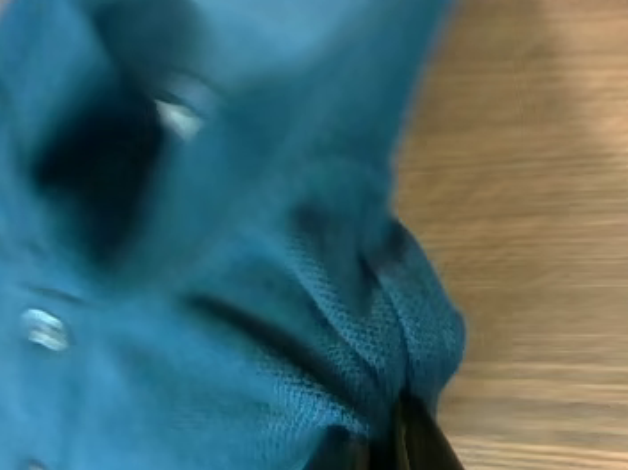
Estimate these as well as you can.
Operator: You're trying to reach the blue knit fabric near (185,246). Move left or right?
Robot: left
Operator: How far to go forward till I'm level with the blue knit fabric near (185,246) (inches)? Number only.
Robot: 3.7
